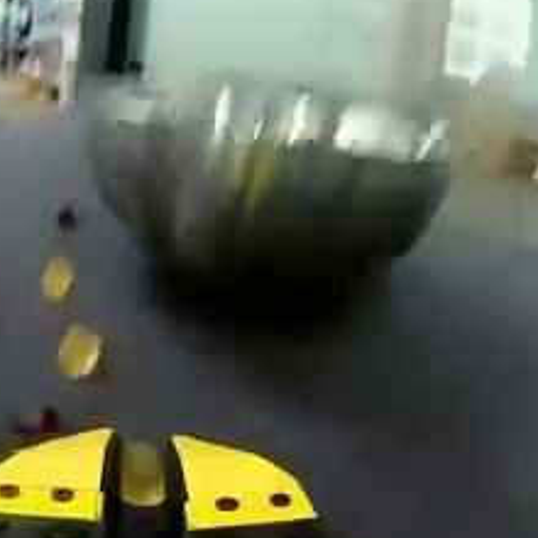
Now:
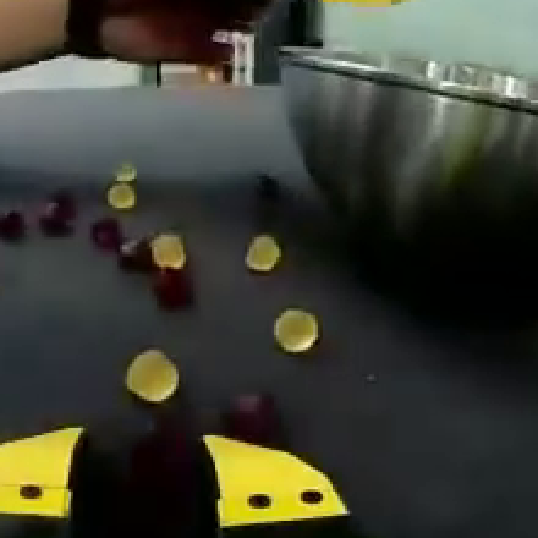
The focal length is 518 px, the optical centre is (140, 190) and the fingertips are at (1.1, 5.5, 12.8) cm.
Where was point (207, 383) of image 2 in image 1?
[1, 405]
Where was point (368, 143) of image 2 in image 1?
[144, 177]
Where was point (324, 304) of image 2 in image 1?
[114, 325]
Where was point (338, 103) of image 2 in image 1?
[118, 141]
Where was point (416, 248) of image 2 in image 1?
[201, 269]
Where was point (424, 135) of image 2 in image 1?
[200, 168]
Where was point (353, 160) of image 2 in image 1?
[133, 191]
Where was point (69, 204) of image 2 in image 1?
out of view
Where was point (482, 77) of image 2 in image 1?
[270, 108]
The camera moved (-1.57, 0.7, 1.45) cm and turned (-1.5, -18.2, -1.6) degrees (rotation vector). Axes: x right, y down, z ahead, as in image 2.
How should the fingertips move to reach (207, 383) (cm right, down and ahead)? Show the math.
In image 1: (1, 405)
Lens distortion: too large to triangulate
Depth: about 14.4 cm
Right of the camera: about 1.9 cm
Down from the camera: about 5.7 cm
Offset = (right, down, depth) - fingertips = (1.9, 5.7, 14.4) - (1.1, 5.5, 12.8) = (0.8, 0.2, 1.6) cm
Between the fingers? no
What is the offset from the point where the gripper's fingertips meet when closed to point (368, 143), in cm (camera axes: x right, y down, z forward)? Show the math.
In image 1: (144, 177)
Lens distortion: too large to triangulate
Depth: about 16.9 cm
Right of the camera: about 8.0 cm
Down from the camera: about -1.7 cm
Offset = (right, down, depth) - fingertips = (8.0, -1.7, 16.9) - (1.1, 5.5, 12.8) = (6.9, -7.2, 4.1) cm
Between the fingers? no
